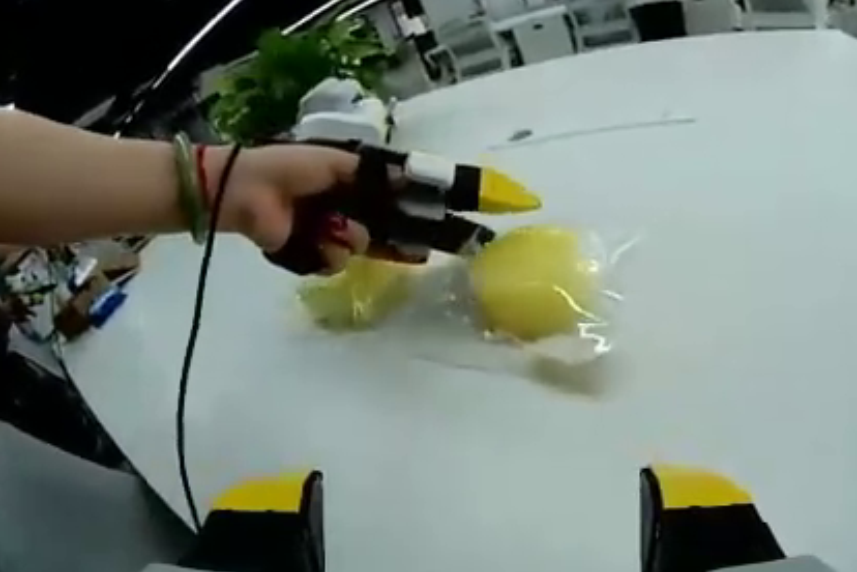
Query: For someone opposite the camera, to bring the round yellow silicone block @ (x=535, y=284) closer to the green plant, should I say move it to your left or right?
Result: right
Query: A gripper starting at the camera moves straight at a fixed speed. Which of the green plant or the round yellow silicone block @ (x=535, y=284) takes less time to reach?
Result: the round yellow silicone block
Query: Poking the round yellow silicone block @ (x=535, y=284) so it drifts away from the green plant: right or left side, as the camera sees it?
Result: left
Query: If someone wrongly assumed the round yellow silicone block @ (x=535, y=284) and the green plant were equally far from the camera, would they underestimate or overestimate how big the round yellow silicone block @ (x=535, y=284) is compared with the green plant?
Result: overestimate
